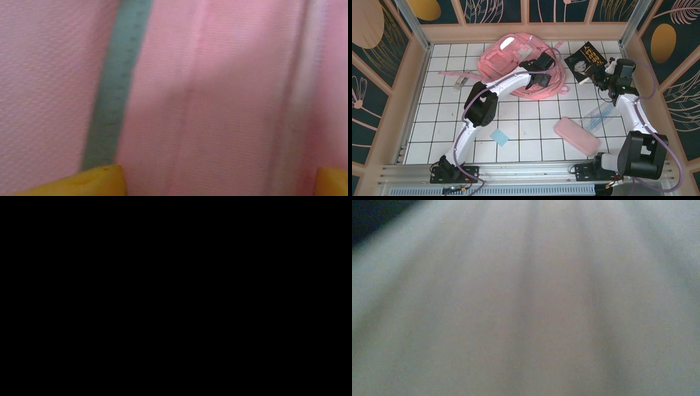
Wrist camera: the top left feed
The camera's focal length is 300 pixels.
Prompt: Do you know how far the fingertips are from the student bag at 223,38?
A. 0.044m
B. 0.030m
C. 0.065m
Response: A

